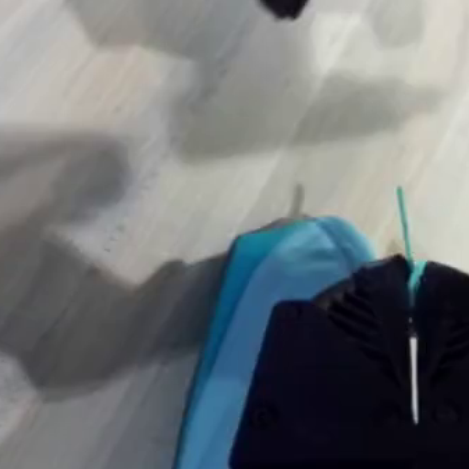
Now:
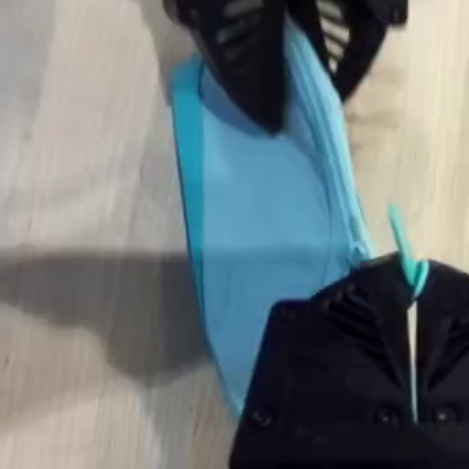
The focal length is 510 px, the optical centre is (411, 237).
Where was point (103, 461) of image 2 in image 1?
out of view
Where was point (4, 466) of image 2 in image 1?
out of view
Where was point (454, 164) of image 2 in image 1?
hidden
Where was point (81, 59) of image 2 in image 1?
[175, 206]
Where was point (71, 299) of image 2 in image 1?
[67, 449]
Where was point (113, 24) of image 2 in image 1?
[216, 178]
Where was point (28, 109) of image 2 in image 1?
[106, 246]
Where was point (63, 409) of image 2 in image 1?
out of view
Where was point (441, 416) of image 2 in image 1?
on the gripper
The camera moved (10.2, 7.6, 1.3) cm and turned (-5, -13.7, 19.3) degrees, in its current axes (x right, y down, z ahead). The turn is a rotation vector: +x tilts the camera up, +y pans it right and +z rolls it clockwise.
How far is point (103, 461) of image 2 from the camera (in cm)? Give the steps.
Same point in image 1: out of view, so can't triangulate
Depth by eye ≈ 24.5 cm
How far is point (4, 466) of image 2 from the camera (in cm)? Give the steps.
Same point in image 1: out of view, so can't triangulate
Depth by eye ≈ 22.7 cm
